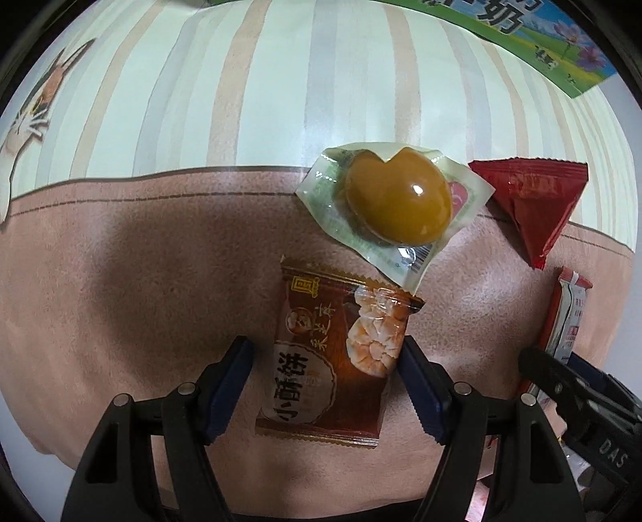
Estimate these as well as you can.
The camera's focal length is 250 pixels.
- depth of the spot at pixel column 274, row 222 (mm): 111
- closer: the spot at pixel column 301, row 276 or the spot at pixel column 270, row 314: spot at pixel column 301, row 276
- measured distance the spot at pixel column 337, row 184 to the spot at pixel column 364, row 182 (mm): 18
